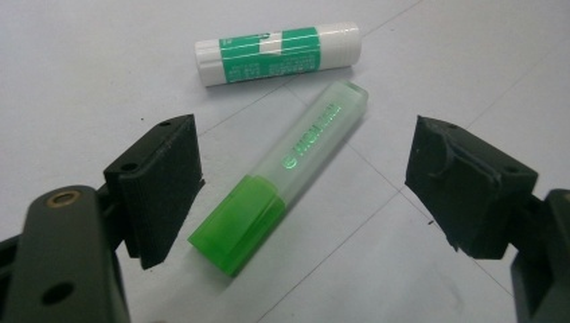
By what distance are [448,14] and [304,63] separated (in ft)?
0.43

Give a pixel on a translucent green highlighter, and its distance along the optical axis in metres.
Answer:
[282, 176], 0.137 metres

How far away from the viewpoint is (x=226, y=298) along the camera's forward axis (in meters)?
0.12

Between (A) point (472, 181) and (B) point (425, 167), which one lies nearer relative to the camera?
(A) point (472, 181)

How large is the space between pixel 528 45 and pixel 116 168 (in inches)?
10.28

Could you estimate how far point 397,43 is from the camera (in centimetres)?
20.0

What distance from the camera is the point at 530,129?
0.549 feet

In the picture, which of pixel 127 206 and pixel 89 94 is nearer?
pixel 127 206

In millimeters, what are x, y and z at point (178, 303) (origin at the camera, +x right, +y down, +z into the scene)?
(-45, 60, 123)

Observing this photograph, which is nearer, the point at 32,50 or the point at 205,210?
the point at 205,210

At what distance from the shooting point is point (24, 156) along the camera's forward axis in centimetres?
15.4

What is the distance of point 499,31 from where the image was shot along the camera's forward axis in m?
0.21

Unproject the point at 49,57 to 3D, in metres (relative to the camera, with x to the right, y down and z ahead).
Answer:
(-0.154, -0.068, 0.189)

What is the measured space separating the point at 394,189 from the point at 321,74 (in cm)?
8.5

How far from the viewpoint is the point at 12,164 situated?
15.2 cm

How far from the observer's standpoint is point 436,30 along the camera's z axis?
0.21 meters

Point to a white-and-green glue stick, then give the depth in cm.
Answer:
(278, 51), 16.5 cm

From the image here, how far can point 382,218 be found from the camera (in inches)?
5.57

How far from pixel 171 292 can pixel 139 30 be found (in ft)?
0.58
